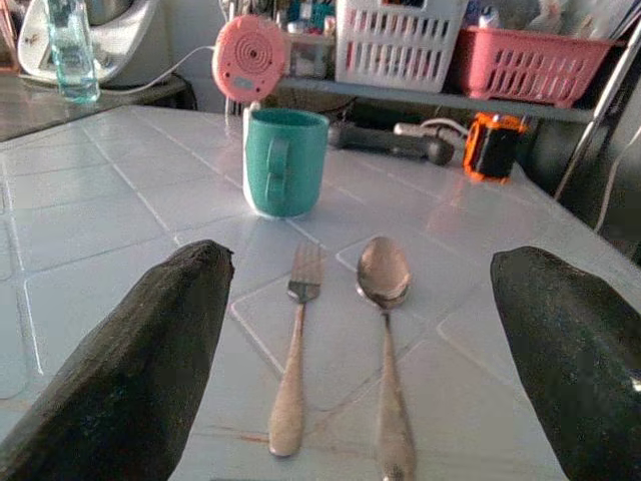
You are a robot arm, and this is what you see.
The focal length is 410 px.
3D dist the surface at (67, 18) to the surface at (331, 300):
75.7 centimeters.
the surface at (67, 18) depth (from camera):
71.9 centimeters.
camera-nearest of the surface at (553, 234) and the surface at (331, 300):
The surface at (331, 300).
